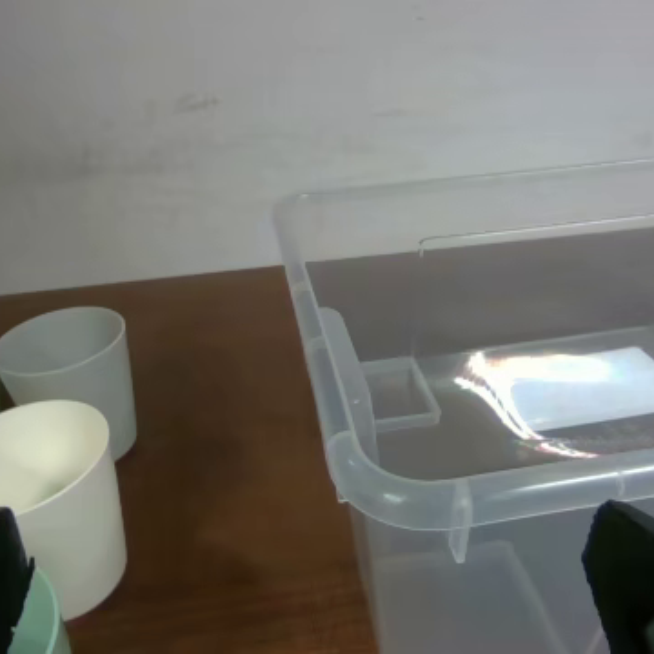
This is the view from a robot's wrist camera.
> How far is the fingertip position from the container at pixel (594, 336)? No need to be exact.
roughly 419mm
> Is the cup at pixel (75, 338) left or right of the gripper, and by how much? No need to be exact.
left by 151mm
> What distance along the pointing axis separates the jaws from the cup at pixel (75, 338)? No need to be exact.
roughly 263mm
